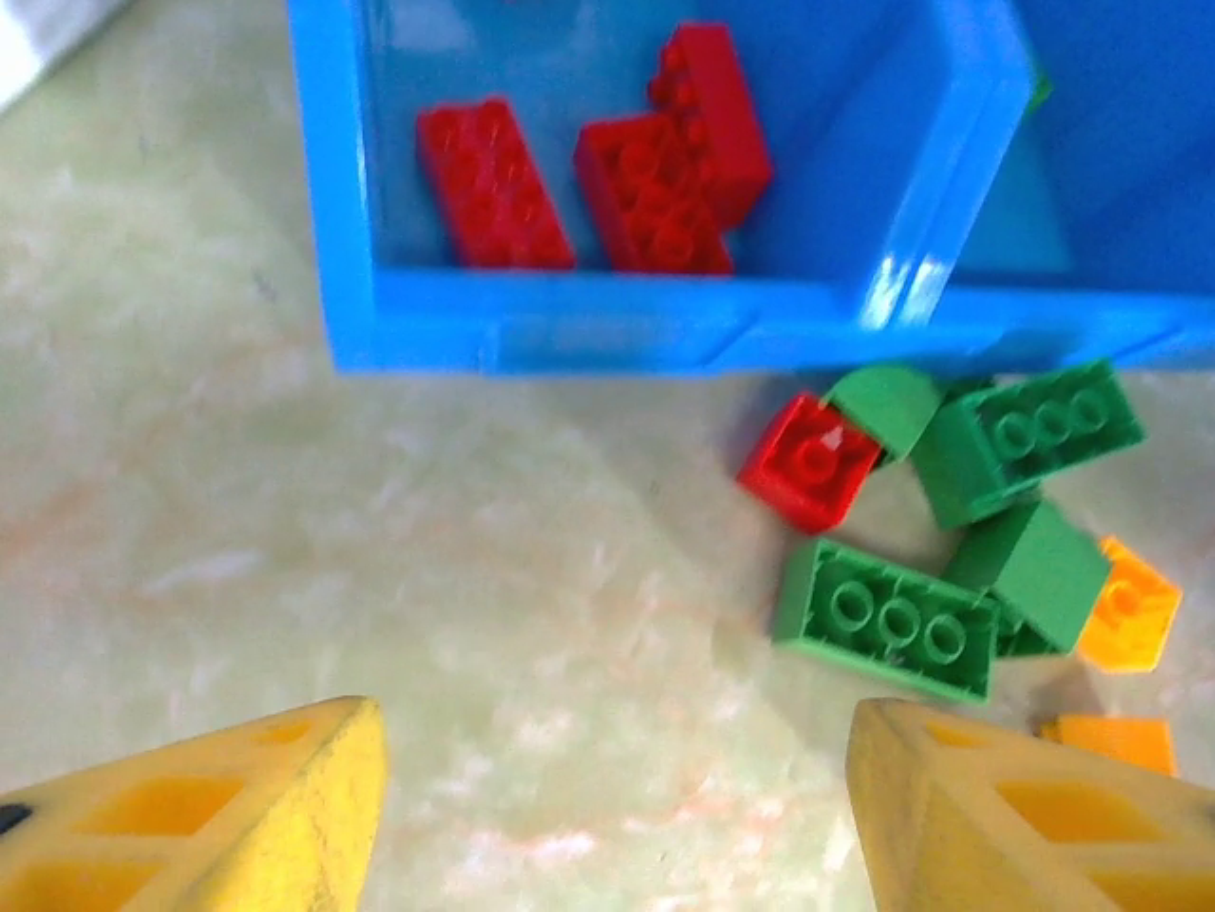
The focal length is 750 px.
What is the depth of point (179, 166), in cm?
23.6
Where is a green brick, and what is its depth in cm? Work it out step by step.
Location: (1001, 437)
Opposite edges: (921, 480), (1120, 390)
Apparent span = √((1120 - 921)² + (480 - 390)²) = 218 px
Physical span ≈ 6.9 cm
Depth = focal length × physical span / apparent span = 750 × 6.9 / 218 = 23.7 cm
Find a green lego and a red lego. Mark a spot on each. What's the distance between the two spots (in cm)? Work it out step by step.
Green lego: pixel (859, 608), depth ≈ 22.6 cm
Red lego: pixel (475, 156), depth ≈ 23.4 cm
Gap across the image ≈ 18.3 cm
Depth gap = 23.4 - 22.6 = 0.8 cm
Straight-line distance = √(gap across the image² + depth gap²) = √(18.3² + 0.8²) = 18.3 cm
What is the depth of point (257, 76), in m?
0.252
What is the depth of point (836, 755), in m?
0.229
